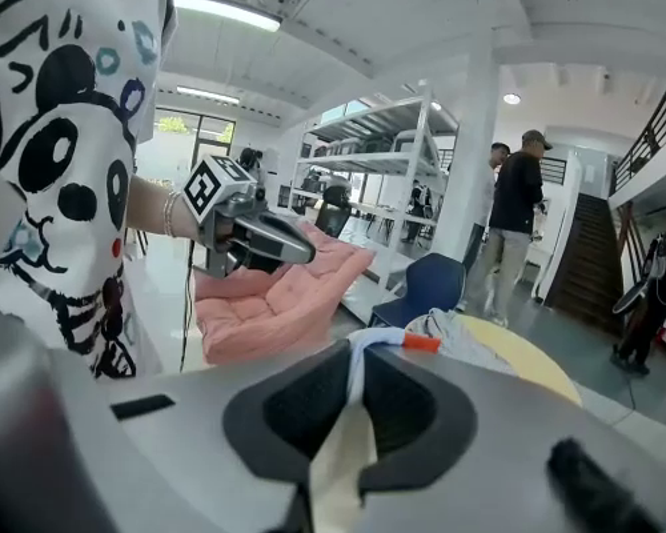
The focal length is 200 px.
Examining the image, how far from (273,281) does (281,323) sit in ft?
1.627

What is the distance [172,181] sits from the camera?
13.818 ft

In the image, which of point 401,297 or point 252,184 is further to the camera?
point 401,297

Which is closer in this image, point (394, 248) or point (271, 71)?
point (394, 248)

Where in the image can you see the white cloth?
(341, 441)

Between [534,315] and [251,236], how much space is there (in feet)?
10.049

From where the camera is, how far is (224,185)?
0.221 m

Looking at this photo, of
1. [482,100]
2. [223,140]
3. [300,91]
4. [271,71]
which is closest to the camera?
[482,100]

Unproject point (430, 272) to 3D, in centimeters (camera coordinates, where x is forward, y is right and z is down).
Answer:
(132.1, 68.5, 5.2)

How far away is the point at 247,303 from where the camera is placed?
106.9cm

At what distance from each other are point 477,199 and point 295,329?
159.0cm

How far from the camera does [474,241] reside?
1.653m

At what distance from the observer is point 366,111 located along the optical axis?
57.36 inches

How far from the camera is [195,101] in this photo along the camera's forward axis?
12.263 feet

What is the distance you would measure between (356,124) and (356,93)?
1189 millimetres

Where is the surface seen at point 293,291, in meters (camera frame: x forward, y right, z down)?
(1.112, -0.216, 0.137)

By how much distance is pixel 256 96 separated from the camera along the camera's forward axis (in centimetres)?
356.3

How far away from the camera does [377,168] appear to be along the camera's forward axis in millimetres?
2010
